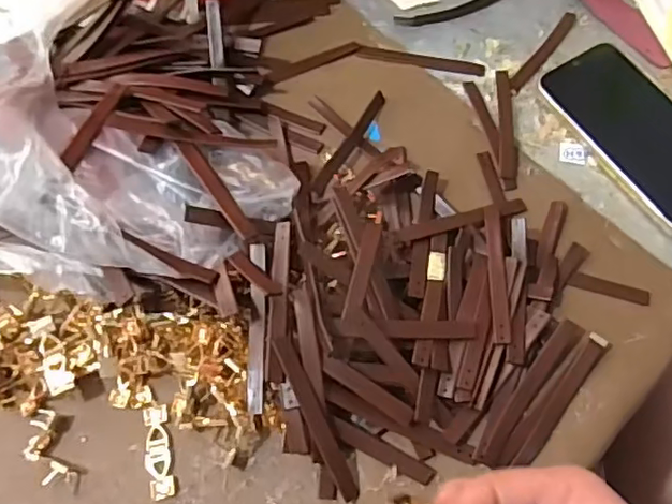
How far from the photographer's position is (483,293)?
1.230 ft

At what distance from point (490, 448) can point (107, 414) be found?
216mm

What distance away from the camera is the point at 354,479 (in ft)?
1.14

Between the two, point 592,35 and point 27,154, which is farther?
point 592,35

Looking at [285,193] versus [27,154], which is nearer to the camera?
[27,154]

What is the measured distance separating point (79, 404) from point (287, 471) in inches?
4.95

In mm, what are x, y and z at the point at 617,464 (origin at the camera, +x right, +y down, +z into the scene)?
(262, 198, 548)

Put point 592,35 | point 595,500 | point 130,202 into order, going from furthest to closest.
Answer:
point 592,35, point 130,202, point 595,500

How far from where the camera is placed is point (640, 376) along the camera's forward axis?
0.35m

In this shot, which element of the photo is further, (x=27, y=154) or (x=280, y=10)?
(x=280, y=10)

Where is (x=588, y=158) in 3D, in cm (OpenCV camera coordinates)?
(17.8, -6.6, 42.5)

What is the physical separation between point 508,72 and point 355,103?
0.12 metres

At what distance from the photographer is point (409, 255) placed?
39.8 centimetres

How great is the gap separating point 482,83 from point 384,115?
3.03 inches

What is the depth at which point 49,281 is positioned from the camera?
15.27 inches

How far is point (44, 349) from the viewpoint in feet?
1.28

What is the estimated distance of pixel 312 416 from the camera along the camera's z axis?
34.6 cm

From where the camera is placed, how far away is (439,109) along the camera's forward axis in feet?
1.50

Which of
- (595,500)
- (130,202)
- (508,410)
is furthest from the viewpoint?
(130,202)

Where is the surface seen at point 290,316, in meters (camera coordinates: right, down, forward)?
(-0.022, 0.037, 0.360)

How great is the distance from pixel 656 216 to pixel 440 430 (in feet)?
0.67

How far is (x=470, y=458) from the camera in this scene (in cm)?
34.4

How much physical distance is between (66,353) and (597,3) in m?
0.45
